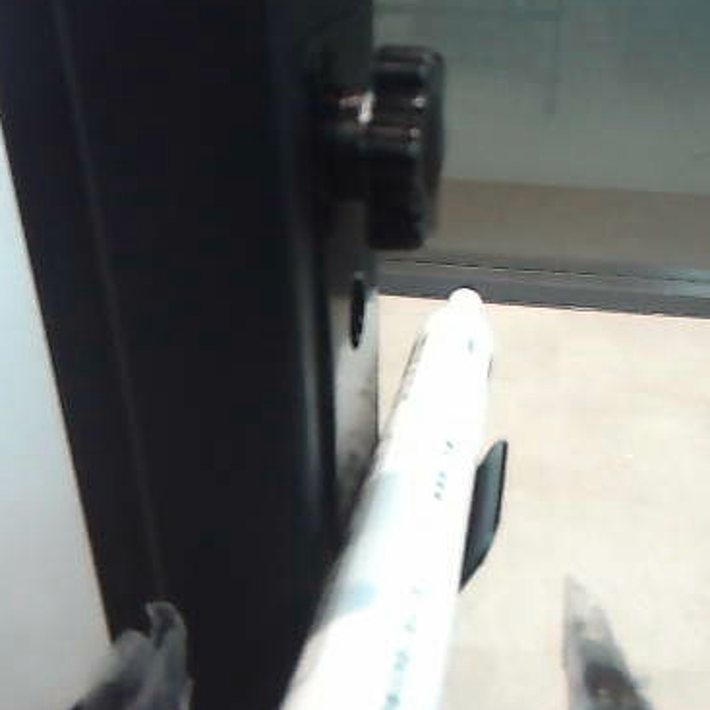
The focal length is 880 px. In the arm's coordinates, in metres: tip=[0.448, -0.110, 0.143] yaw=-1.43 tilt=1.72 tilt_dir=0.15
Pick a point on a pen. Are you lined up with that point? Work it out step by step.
Pen: at (407, 552)
Spot straight below the gripper: (375, 639)
Gap right in the image: about 0.002 m
Gap up in the image: about 0.009 m
Image right, in the arm's axes = (cos(yaw), sin(yaw)) = (cos(-1.43), sin(-1.43)) = (0.140, -0.990)
Image up, in the arm's axes = (-sin(yaw), cos(yaw)) = (0.990, 0.140)
Move = gap right * image right + gap up * image up = 0.002 * (0.140, -0.990) + 0.009 * (0.990, 0.140) = (0.009, -0.001) m
Goal = tip + move = (0.448, -0.110) + (0.009, -0.001) = (0.457, -0.111) m
Distance to move = sqrt(0.009^2 + (-0.001)^2) = 0.009 m
Lined up (within 0.02 m)? 0.009 < 0.02, so yes
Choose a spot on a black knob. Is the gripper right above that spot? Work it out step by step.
Black knob: at (387, 147)
Spot straight below the gripper: (375, 639)
Gap right in the image: about -0.001 m
Gap up in the image: about 0.013 m
Image right, in the arm's axes = (cos(yaw), sin(yaw)) = (cos(-1.43), sin(-1.43)) = (0.140, -0.990)
Image up, in the arm's axes = (-sin(yaw), cos(yaw)) = (0.990, 0.140)
Move = gap right * image right + gap up * image up = -0.001 * (0.140, -0.990) + 0.013 * (0.990, 0.140) = (0.013, 0.003) m
Goal = tip + move = (0.448, -0.110) + (0.013, 0.003) = (0.461, -0.107) m
Distance to move = sqrt(0.013^2 + 0.003^2) = 0.013 m
Lined up (within 0.02 m)? 0.013 < 0.02, so yes
